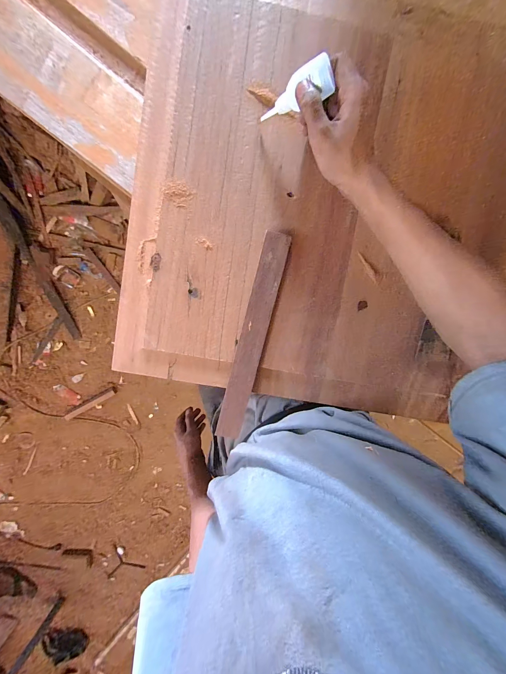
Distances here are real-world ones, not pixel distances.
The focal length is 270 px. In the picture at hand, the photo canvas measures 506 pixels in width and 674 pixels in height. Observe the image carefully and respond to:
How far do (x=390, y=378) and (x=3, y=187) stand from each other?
1661mm

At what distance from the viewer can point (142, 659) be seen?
0.923ft

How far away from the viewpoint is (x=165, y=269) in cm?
35.5

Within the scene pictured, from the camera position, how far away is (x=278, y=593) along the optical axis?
19.6cm

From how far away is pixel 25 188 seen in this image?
4.041 ft

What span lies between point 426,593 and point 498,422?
14.2 cm

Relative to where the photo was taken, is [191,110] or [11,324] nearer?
[191,110]

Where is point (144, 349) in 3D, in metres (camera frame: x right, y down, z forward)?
(-0.147, 0.017, 0.369)

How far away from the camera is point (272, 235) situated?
0.349 metres

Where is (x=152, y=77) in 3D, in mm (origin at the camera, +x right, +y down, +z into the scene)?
(-124, -321, 336)

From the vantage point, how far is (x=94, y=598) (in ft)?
5.934

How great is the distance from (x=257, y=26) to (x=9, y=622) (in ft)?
9.972

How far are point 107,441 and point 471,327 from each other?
5.873 ft

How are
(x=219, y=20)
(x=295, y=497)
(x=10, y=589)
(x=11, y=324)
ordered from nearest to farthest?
(x=295, y=497)
(x=219, y=20)
(x=11, y=324)
(x=10, y=589)

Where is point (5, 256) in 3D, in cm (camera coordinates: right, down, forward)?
(-114.8, -37.2, 126.2)

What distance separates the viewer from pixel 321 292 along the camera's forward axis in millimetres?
367

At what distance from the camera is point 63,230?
129.9 centimetres

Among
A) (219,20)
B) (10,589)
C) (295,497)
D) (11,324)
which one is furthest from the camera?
(10,589)

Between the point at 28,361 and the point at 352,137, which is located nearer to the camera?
the point at 352,137

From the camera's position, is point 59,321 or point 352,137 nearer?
point 352,137

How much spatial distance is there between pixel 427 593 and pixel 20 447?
206.0 centimetres

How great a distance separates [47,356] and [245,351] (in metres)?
1.528

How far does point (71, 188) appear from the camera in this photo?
128.2cm
